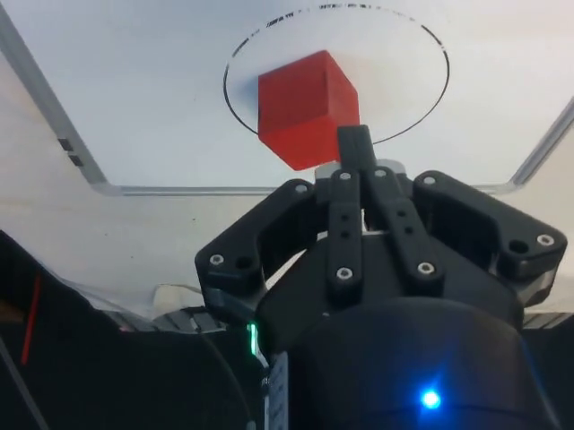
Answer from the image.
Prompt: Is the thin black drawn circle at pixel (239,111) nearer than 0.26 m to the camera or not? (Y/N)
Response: N

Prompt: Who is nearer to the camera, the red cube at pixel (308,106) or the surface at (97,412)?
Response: The red cube at pixel (308,106)

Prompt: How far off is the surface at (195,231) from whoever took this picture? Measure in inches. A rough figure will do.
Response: 25 in

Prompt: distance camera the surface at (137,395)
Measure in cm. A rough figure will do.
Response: 100 cm

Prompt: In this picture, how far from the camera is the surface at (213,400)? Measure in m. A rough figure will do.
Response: 0.98 m

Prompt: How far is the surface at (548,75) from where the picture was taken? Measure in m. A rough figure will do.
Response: 0.36 m

